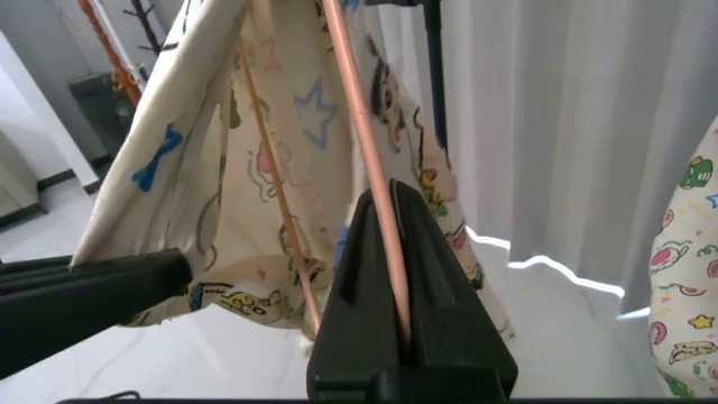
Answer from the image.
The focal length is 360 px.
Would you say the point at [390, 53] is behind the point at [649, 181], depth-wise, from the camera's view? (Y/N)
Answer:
Y
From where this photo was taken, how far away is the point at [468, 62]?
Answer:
127 cm
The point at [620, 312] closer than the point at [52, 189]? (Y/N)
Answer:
Y
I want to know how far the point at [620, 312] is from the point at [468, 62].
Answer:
101 cm
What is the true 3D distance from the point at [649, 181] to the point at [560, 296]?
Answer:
52 cm
